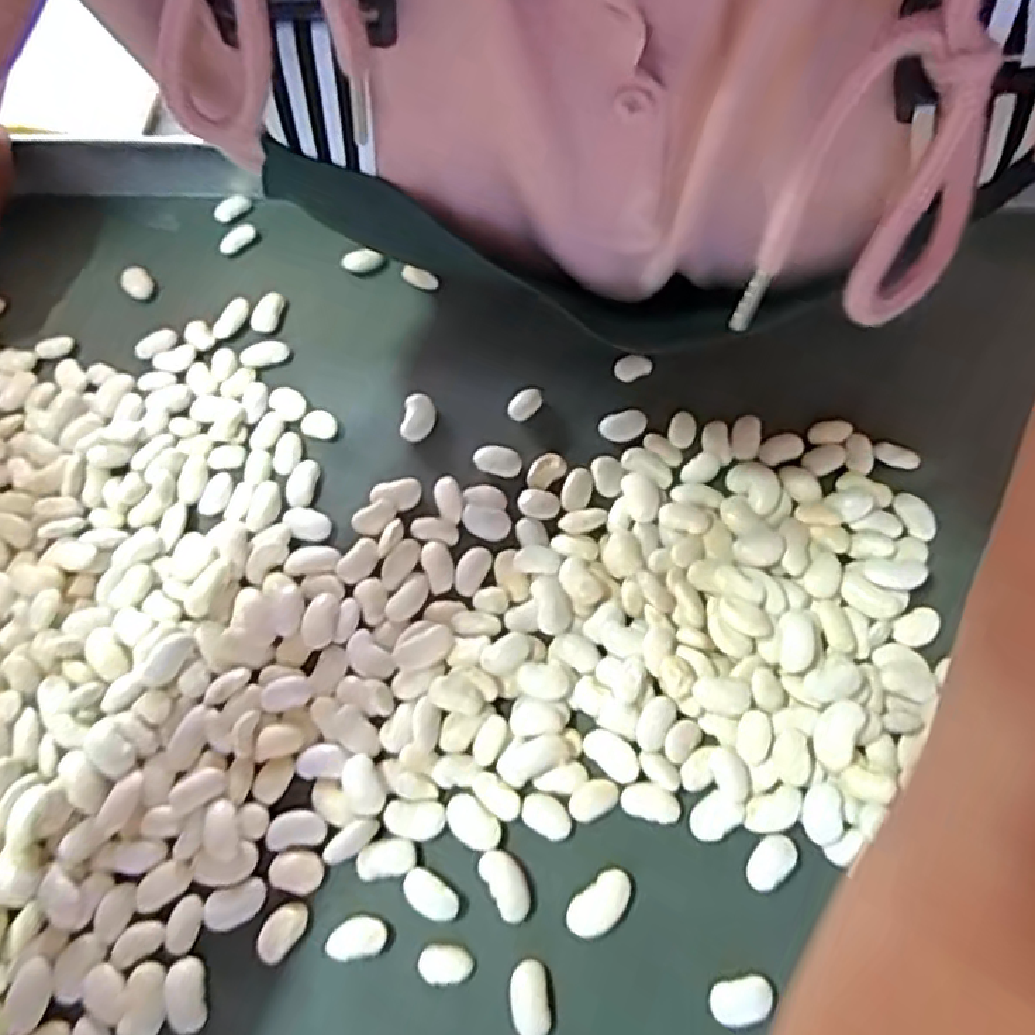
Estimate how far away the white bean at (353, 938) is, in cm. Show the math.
Edge pixels: (324, 946), (389, 931)
Real size ≈ 2.3 cm
Size in pixels = √((389 − 324)² + (946 − 931)²) = 67 px
Focal length ≈ 830 px
Distance = focal length × real size ÷ size in pixels = 830 × 2.3 ÷ 67 = 28.5 cm
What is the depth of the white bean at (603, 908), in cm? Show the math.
Edge pixels: (570, 932), (631, 877)
Real size ≈ 2.8 cm
Size in pixels = √((631 − 570)² + (932 − 877)²) = 82 px
Distance = focal length × real size ÷ size in pixels = 830 × 2.8 ÷ 82 = 28.3 cm
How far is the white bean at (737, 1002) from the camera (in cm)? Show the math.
Edge pixels: (708, 1002), (775, 1002)
Real size ≈ 2.2 cm
Size in pixels = 775 − 708 = 67 px
Distance = focal length × real size ÷ size in pixels = 830 × 2.2 ÷ 67 = 27.3 cm
